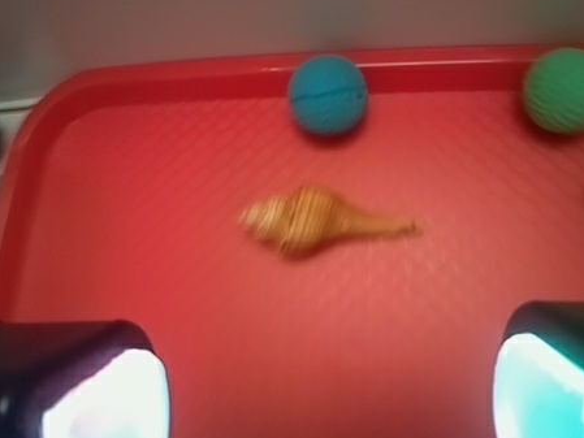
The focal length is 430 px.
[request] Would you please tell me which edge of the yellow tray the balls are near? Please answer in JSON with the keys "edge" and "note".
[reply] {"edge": "the far edge, at the top of the photo", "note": "The tray is red, not yellow."}
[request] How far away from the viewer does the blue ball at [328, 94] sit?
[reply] 22.7 centimetres
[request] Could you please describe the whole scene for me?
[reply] A red tray with a textured surface holds a spiral shell near its middle, with a blue ball and a green ball by the far edge. The two gripper fingers reach in from the lower left and lower right corners, and a plain gray surface is visible behind the tray.
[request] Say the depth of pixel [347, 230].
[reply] 22.8 centimetres
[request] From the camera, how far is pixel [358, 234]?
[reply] 22.9 centimetres
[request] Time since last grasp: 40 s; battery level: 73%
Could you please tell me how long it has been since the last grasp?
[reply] It has been 40 seconds since the last grasp.
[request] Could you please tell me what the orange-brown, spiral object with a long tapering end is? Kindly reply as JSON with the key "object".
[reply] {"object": "seashell"}
